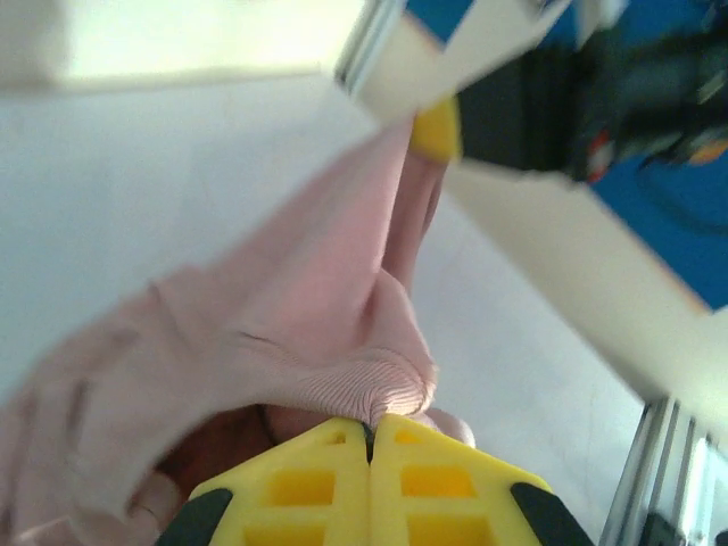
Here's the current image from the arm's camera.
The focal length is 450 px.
Question: Estimate the distance from the camera to point column 236, row 112.
a: 57.6 cm b: 30.0 cm
Answer: a

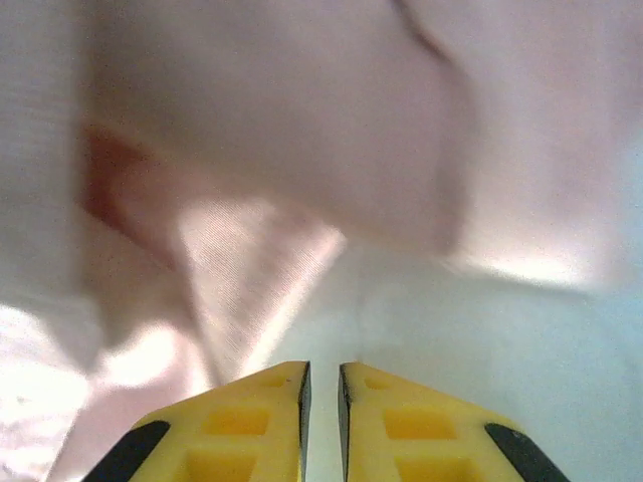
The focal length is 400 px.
Question: Estimate the distance from the camera to point column 338, row 25.
a: 12.8 cm b: 23.8 cm c: 44.1 cm
Answer: a

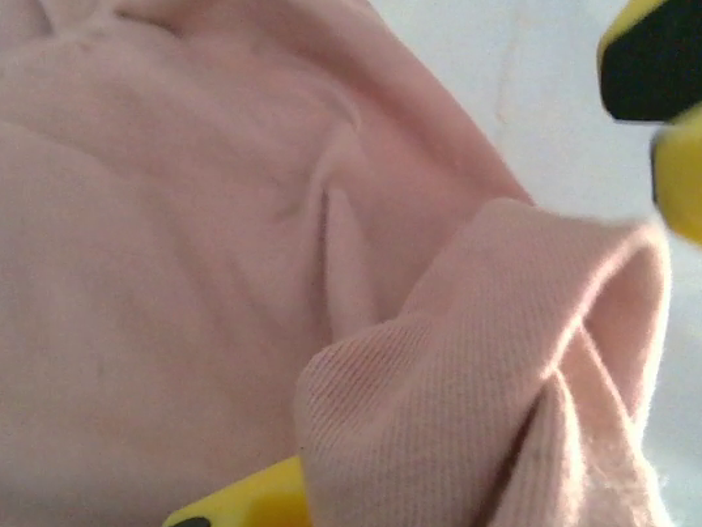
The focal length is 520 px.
Question: Estimate the distance from the camera to point column 218, row 141.
a: 72.4 cm b: 38.4 cm c: 20.4 cm d: 136.4 cm
Answer: c

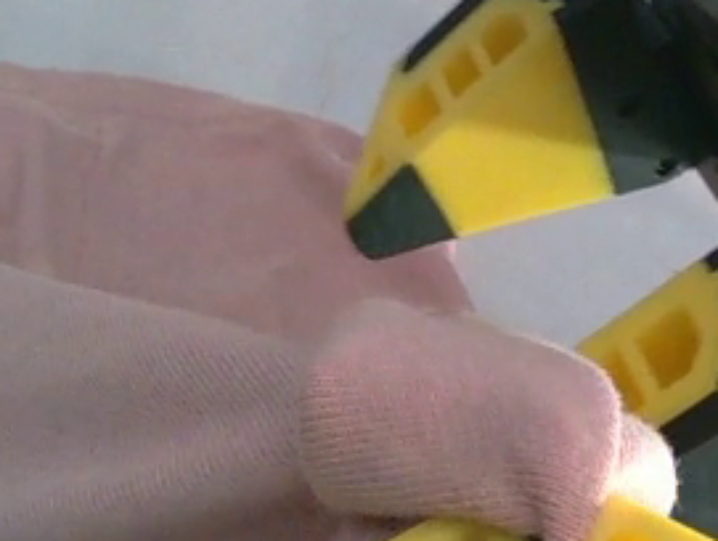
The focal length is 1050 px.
Question: Estimate the distance from the camera to point column 700, row 224.
a: 57.2 cm b: 13.1 cm c: 27.4 cm
Answer: a

